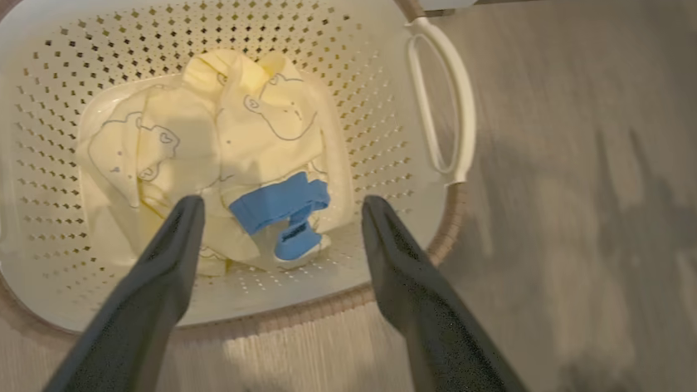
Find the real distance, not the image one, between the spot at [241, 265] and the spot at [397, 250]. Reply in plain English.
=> Best guess: 11.3in.
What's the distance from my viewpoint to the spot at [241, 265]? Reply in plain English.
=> Somewhere near 13.7in.
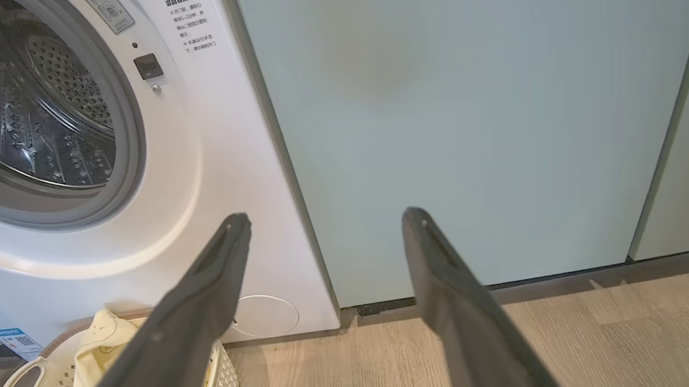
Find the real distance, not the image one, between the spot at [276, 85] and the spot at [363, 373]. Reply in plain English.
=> Best guess: 17.6in.
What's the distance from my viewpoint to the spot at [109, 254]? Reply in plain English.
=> Somewhere near 20.0in.
